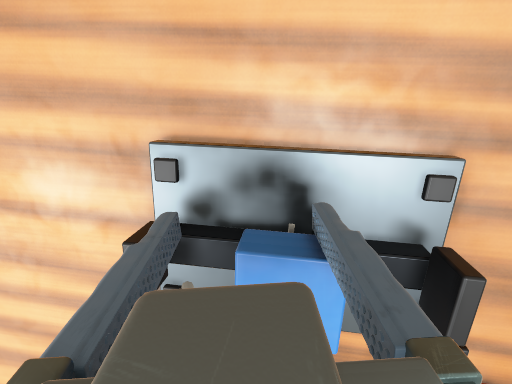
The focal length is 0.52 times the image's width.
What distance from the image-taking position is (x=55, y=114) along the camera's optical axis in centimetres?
22.1

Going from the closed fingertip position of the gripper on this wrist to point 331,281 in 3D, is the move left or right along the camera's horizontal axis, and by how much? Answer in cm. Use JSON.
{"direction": "right", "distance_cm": 4.5}

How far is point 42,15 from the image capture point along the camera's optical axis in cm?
20.0

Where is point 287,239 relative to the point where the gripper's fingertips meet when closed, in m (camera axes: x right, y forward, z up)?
(0.024, -0.010, -0.010)

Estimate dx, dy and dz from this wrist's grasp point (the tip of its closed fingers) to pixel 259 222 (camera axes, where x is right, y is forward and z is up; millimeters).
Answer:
(9, 41, -6)

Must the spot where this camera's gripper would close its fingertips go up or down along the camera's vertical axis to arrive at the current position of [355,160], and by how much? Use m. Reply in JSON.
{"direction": "up", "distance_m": 0.038}

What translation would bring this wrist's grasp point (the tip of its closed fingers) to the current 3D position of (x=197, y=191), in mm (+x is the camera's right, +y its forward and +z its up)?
(-39, 40, 17)

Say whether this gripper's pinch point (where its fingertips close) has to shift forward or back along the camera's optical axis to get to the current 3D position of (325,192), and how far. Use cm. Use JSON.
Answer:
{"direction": "forward", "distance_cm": 2.8}

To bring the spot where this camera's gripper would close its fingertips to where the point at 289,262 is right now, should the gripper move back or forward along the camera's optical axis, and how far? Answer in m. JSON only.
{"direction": "back", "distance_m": 0.027}

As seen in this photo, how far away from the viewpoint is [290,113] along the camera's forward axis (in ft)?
0.647

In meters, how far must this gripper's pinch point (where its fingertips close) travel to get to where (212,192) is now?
0.050

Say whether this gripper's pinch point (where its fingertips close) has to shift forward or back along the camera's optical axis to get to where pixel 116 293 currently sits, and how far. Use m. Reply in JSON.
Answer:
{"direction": "back", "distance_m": 0.071}

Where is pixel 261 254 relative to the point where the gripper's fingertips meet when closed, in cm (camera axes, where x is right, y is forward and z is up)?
(0.9, -2.6, -1.5)

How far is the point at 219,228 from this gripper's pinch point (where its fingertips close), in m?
0.048

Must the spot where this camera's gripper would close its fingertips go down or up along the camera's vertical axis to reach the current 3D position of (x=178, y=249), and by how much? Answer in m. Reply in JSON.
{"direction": "down", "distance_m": 0.025}

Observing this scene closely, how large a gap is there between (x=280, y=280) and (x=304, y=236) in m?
0.031

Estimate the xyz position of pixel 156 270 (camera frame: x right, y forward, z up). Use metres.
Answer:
(-0.046, 0.125, -0.036)

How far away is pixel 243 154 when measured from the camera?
0.640 feet

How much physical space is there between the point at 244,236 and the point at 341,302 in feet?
0.206

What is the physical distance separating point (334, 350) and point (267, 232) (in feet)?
0.246
